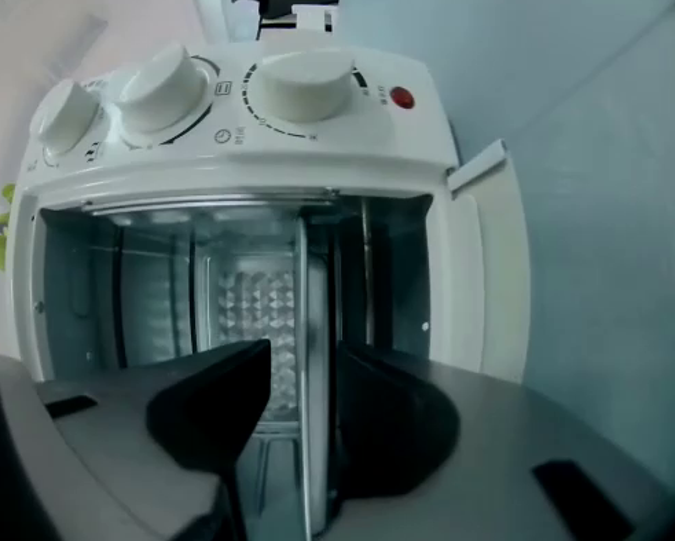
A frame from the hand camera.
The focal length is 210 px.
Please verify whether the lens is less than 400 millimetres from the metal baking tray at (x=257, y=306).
yes
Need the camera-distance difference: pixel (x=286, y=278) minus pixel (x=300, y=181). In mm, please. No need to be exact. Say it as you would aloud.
two hundred thirty-eight millimetres
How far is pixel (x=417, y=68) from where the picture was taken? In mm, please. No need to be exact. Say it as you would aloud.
seventy-five millimetres
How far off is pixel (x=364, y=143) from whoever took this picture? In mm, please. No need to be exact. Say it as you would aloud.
seventy millimetres
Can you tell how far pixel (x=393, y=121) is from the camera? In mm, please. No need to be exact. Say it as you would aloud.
seventy-two millimetres
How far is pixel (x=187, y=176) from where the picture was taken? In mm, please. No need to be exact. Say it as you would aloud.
sixty millimetres
